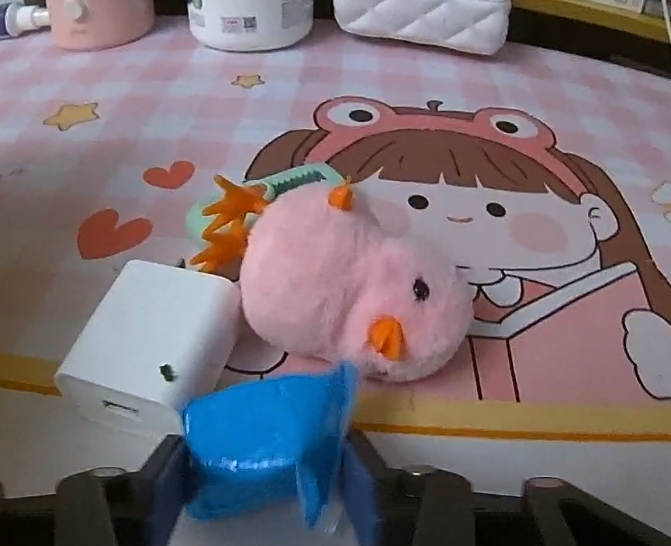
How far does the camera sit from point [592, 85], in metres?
about 0.386 metres
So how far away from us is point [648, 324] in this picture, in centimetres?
about 21.6 centimetres
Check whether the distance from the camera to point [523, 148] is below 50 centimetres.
yep
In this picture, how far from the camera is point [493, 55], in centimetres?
about 40.6 centimetres
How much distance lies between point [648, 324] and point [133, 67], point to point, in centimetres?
about 34.7 centimetres
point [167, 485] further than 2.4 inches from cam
yep
